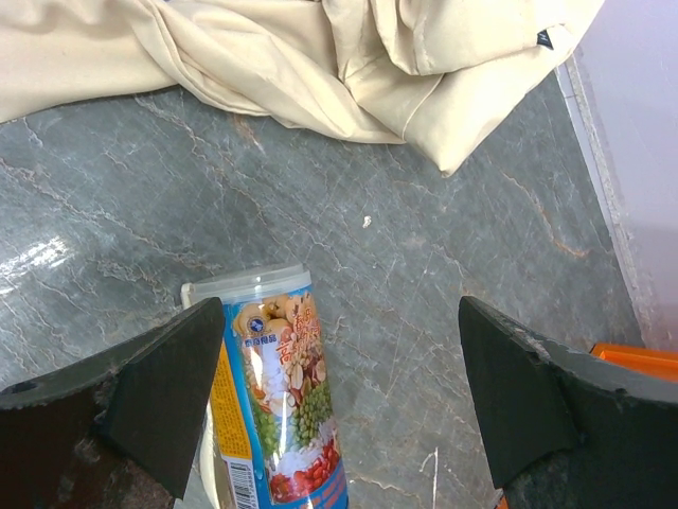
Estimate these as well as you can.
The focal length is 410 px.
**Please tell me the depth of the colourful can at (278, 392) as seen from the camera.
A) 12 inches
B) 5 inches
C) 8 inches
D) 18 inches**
C

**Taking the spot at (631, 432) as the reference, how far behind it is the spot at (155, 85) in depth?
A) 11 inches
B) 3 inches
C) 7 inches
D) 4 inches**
C

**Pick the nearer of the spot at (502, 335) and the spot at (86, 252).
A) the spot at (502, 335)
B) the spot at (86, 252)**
A

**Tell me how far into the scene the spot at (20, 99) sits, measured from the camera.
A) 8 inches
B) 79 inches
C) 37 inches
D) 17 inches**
A

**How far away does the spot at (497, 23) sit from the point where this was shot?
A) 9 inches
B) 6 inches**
A

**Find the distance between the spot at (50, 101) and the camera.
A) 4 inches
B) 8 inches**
B

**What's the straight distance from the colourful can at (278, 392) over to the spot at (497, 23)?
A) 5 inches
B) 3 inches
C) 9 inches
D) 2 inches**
C

